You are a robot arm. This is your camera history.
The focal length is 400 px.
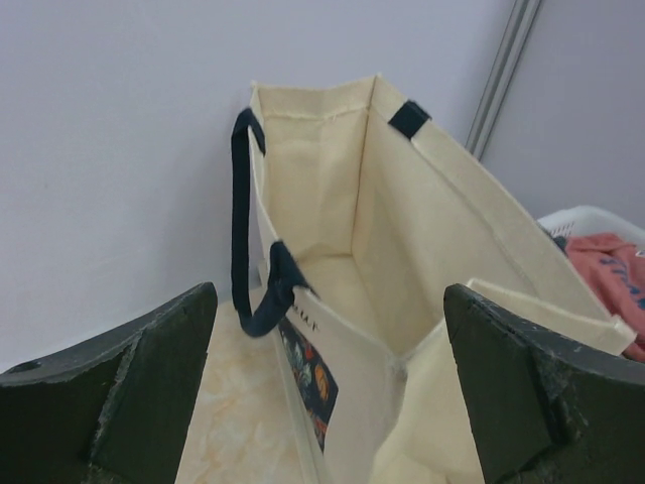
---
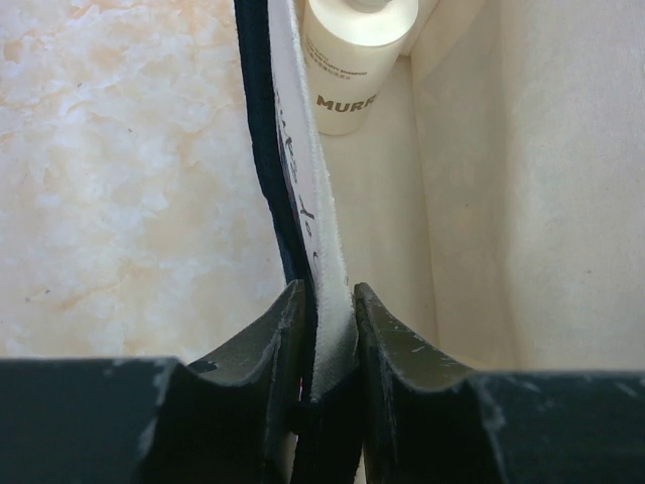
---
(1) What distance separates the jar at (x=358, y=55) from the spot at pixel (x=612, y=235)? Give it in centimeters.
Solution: 16.9 cm.
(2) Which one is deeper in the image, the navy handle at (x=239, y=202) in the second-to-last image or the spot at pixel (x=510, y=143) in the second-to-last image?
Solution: The spot at pixel (x=510, y=143) in the second-to-last image.
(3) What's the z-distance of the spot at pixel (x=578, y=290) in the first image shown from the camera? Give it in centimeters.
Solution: 20.2 cm.
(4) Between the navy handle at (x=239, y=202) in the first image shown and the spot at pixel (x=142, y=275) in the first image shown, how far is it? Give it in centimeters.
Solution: 17.2 cm.
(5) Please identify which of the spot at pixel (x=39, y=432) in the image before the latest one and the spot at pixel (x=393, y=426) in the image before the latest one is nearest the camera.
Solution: The spot at pixel (x=39, y=432) in the image before the latest one.
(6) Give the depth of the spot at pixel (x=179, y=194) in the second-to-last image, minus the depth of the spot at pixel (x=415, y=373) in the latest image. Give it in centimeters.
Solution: 33.9 cm.
